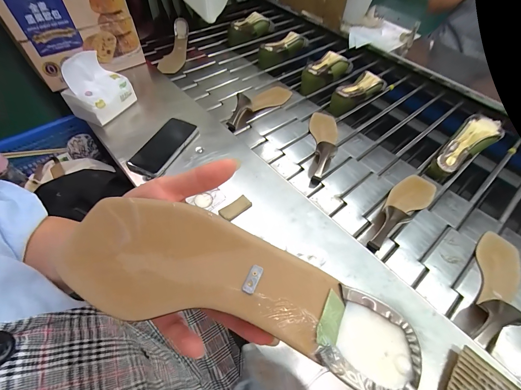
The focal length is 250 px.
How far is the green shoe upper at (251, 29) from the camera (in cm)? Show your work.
Edges: (227, 42), (272, 22)
True size ≈ 19.5 cm
Size in pixels = √((272 − 227)² + (42 − 22)²) = 49 px
Depth = focal length × true size ÷ size in pixels = 250 × 19.5 ÷ 49 = 99.5 cm
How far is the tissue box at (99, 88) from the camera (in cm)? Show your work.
Edges: (71, 56), (116, 116)
True size ≈ 17.2 cm
Size in pixels = √((116 − 71)² + (116 − 56)²) = 75 px
Depth = focal length × true size ÷ size in pixels = 250 × 17.2 ÷ 75 = 57.3 cm
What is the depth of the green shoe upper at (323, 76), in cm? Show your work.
Edges: (299, 92), (352, 63)
True size ≈ 19.9 cm
Size in pixels = √((352 − 299)² + (92 − 63)²) = 60 px
Depth = focal length × true size ÷ size in pixels = 250 × 19.9 ÷ 60 = 82.9 cm
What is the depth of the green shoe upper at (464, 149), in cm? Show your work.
Edges: (426, 174), (499, 120)
True size ≈ 22.8 cm
Size in pixels = √((499 − 426)² + (174 − 120)²) = 91 px
Depth = focal length × true size ÷ size in pixels = 250 × 22.8 ÷ 91 = 62.6 cm
